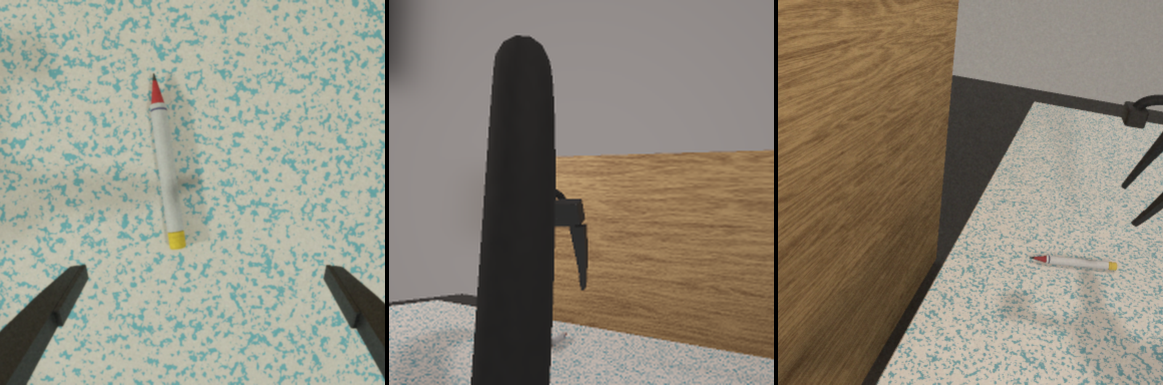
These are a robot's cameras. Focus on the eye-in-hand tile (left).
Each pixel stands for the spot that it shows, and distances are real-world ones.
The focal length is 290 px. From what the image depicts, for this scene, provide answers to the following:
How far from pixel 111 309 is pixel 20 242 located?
90mm

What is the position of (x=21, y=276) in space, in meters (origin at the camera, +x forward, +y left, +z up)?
(0.235, 0.136, -0.067)

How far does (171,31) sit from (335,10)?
140mm

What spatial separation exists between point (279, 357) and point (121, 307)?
0.444 ft

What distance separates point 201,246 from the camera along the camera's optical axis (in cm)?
23.8

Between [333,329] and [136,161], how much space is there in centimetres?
21.4

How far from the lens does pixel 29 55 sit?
9.40 inches

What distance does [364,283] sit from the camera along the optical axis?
0.24 m

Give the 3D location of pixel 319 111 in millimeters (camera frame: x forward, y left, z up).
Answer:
(243, -107, 68)

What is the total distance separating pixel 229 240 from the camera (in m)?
0.24

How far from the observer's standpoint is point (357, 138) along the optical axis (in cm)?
24.3

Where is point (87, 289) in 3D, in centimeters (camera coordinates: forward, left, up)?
(23.6, 8.4, -7.8)

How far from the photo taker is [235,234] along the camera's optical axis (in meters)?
0.24

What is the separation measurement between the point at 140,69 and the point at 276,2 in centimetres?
12.7

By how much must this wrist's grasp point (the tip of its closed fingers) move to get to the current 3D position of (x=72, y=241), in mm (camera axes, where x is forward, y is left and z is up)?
(110, 102, -6)

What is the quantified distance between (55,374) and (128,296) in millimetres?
83

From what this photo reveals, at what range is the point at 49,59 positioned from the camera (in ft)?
0.78

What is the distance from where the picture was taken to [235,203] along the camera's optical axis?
0.786ft

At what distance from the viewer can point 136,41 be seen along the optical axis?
241 mm
